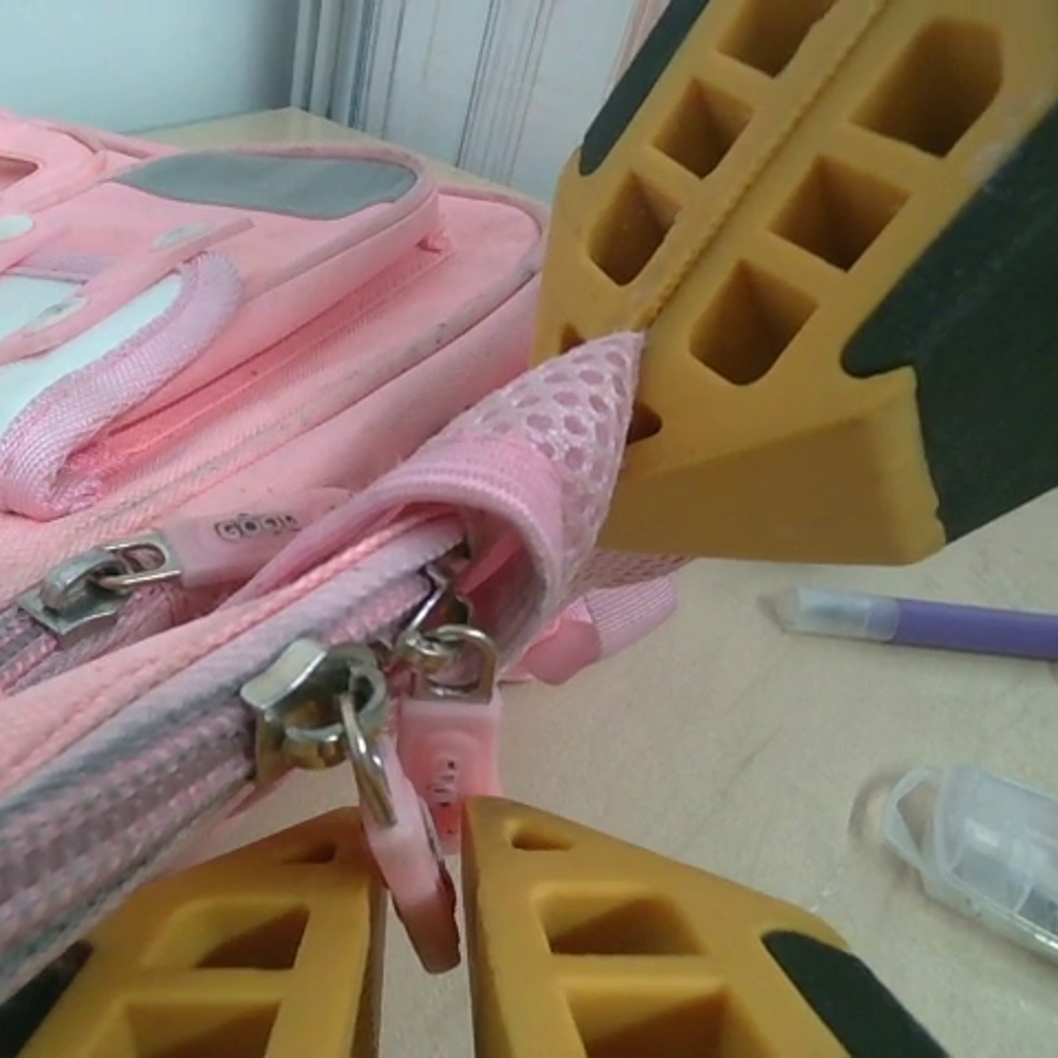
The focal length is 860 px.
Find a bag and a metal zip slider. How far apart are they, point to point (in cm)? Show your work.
Bag: pixel (206, 483), depth ≈ 13.5 cm
Metal zip slider: pixel (78, 600), depth ≈ 10.2 cm
Difference in the image plane ≈ 1.7 cm
Depth difference = 13.5 - 10.2 = 3.3 cm
Straight-line distance = √(difference in the image plane² + depth difference²) = √(1.7² + 3.3²) = 3.7 cm
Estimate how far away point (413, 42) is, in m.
0.661
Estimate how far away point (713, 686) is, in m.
0.259
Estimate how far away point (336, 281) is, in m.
0.182
